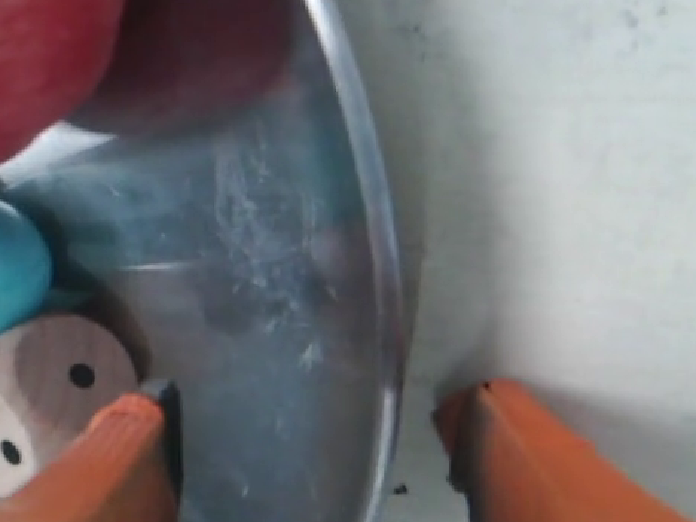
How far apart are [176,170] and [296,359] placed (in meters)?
0.04

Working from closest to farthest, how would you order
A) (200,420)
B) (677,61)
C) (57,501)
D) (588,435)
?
(57,501) < (677,61) < (588,435) < (200,420)

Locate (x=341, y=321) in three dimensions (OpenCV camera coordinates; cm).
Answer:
(-0.1, 1.0, 12.5)

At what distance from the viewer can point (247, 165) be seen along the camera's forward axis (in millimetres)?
125

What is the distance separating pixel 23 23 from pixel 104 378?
0.08m

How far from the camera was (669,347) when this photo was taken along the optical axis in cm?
11.5

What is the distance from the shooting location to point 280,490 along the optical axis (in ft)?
0.47

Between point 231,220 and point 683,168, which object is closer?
point 683,168

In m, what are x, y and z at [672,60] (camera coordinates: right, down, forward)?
(0.045, -0.028, 0.103)

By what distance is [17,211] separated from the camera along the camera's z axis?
0.482 feet

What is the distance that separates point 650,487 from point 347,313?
0.06m

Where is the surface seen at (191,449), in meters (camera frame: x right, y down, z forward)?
(-0.033, 0.040, 0.155)

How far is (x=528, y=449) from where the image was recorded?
94mm

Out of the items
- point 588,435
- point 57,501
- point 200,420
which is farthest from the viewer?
point 200,420

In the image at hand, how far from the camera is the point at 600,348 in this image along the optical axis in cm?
12.0

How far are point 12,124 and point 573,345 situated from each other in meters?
0.09

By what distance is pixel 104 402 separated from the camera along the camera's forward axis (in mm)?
145

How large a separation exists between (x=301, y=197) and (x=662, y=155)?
5.5 cm

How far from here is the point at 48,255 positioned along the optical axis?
0.488 ft

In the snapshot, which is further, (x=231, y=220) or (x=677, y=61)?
(x=231, y=220)

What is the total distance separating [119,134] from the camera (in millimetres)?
136

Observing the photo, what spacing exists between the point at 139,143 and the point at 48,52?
4.1 cm

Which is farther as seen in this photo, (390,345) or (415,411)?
(415,411)
